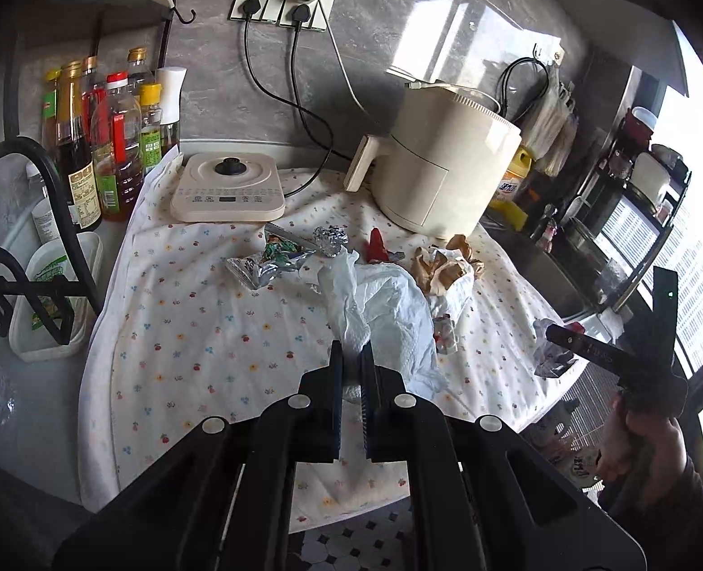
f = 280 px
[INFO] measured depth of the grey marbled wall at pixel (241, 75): 14.6 inches
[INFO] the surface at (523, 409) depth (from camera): 10.8 inches
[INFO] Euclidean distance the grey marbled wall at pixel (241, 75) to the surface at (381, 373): 21.5 inches
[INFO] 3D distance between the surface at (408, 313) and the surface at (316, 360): 5.6 inches
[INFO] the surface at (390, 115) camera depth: 20.8 inches
